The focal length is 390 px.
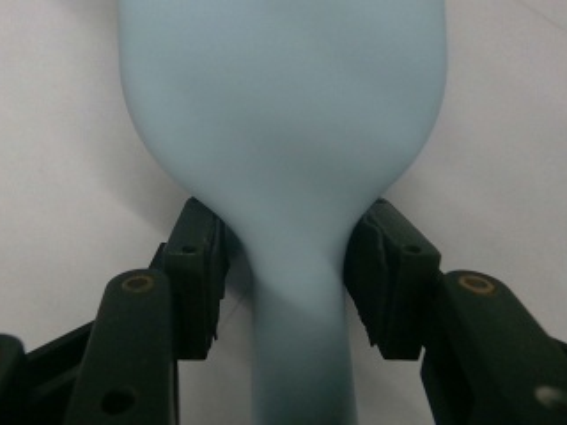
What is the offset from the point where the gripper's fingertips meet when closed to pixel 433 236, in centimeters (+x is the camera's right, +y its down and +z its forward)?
(4.4, 0.1, 0.4)

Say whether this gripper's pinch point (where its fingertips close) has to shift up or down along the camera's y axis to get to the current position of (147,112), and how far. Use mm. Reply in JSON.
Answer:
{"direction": "up", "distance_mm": 27}

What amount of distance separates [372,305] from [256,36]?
0.191 ft

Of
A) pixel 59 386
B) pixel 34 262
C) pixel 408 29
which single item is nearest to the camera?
pixel 59 386

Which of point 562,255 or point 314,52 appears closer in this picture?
point 314,52

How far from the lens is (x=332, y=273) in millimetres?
89

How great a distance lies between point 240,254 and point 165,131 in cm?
3.4

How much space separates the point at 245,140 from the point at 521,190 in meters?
0.090

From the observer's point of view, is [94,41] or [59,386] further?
[94,41]

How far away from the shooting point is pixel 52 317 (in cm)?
10.2

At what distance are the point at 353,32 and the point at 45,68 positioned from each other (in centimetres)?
9.1

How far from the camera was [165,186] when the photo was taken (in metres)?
0.109

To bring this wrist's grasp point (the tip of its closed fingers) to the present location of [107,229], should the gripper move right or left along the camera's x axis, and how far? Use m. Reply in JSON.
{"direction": "left", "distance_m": 0.050}

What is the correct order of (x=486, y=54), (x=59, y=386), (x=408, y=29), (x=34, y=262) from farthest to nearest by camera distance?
1. (x=486, y=54)
2. (x=34, y=262)
3. (x=408, y=29)
4. (x=59, y=386)

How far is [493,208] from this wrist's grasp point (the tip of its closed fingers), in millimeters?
63

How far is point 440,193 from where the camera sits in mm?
118

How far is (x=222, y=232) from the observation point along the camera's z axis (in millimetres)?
87

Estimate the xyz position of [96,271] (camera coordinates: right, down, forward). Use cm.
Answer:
(-5.3, 1.7, 10.5)

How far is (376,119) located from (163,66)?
0.144 ft

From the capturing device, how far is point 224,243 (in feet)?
0.291

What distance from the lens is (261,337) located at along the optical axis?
0.089 m

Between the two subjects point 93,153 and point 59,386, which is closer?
point 59,386

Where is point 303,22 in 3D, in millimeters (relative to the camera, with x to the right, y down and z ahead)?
(4, -37, 74)

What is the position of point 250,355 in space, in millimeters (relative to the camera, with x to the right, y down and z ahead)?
(-9, 39, 106)

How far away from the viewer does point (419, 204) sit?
117 mm

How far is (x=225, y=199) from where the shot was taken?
82 mm
